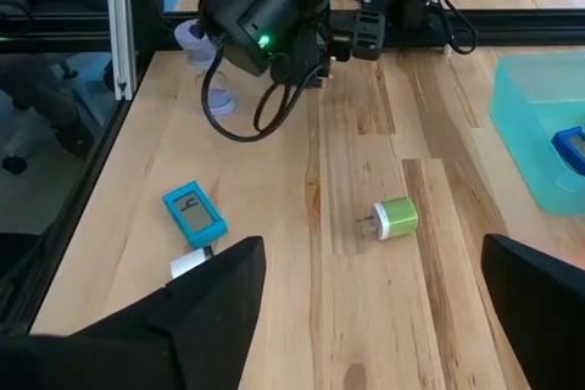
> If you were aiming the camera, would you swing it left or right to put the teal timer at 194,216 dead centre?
left
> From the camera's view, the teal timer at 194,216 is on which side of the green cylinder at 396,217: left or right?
left
